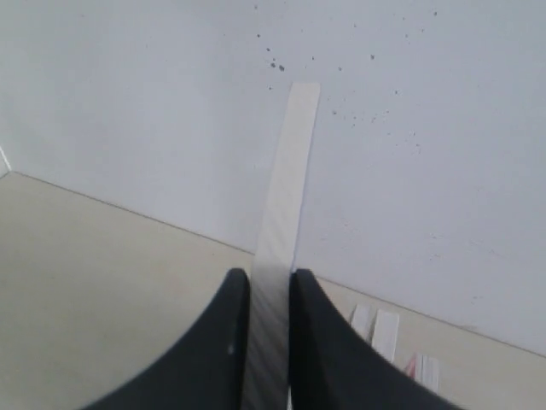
1. Please determine whether point (235, 33) is closer to the camera than point (469, 361). True or false?
True.
2. How far away does point (183, 84) sit from the point where this was shot in centimeters? Number only.
49.1
3. which one is more distant point (435, 208) or point (345, 31)
point (435, 208)
4. does point (209, 99) exceed 20 cm in distance from the camera
True or false?
True.
5. For this image, determine the depth of point (473, 77). Measure in centimeters. Number only.
36.2
6. Measure point (473, 77) to point (345, 31), straight line. Measure in centimeters. Number only.
11.6
